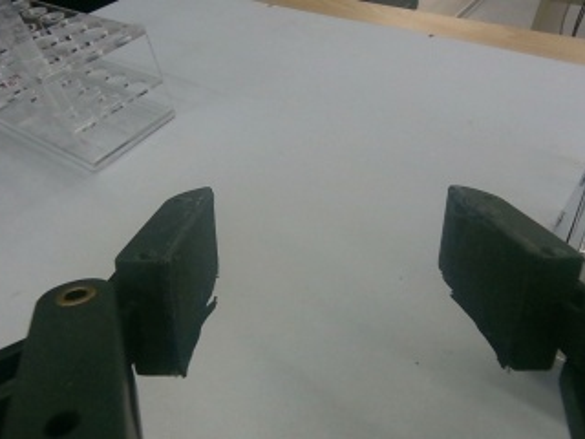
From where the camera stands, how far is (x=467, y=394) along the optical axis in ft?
0.53

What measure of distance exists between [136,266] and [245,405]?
121 mm

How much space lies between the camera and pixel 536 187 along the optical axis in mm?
236

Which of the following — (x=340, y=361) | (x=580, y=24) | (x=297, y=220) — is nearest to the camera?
(x=340, y=361)

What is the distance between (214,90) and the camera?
347 millimetres

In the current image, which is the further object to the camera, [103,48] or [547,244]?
[103,48]

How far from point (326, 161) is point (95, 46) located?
0.551 ft

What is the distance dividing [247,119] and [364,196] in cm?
12.3

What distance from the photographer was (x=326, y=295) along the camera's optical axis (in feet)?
0.66

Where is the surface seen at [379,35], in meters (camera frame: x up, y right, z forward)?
(0.182, 0.086, 0.391)

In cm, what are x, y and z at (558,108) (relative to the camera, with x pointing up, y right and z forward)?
(8.2, 19.6, 28.6)

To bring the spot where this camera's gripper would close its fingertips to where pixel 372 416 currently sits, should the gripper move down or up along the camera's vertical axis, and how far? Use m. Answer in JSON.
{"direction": "down", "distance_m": 0.073}

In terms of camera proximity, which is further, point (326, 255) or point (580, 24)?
point (580, 24)

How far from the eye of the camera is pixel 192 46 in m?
0.41

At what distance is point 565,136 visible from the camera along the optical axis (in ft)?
0.87

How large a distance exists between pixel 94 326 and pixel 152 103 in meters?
0.31

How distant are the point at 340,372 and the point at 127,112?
267 millimetres

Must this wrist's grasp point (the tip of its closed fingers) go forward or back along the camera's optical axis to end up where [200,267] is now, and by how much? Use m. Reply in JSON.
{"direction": "back", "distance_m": 0.026}

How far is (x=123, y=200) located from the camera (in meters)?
0.26

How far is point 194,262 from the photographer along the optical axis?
8.3 centimetres

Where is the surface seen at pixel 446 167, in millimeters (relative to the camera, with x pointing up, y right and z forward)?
(34, 101, 256)

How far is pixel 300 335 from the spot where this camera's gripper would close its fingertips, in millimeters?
89

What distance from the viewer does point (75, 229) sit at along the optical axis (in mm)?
248

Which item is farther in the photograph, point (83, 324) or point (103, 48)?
point (103, 48)

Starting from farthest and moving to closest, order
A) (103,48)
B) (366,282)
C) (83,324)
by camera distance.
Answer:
(103,48) > (366,282) > (83,324)

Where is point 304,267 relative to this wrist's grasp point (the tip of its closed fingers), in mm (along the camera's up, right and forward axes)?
(-19, -5, 101)

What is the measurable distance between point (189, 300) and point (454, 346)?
14.1 centimetres
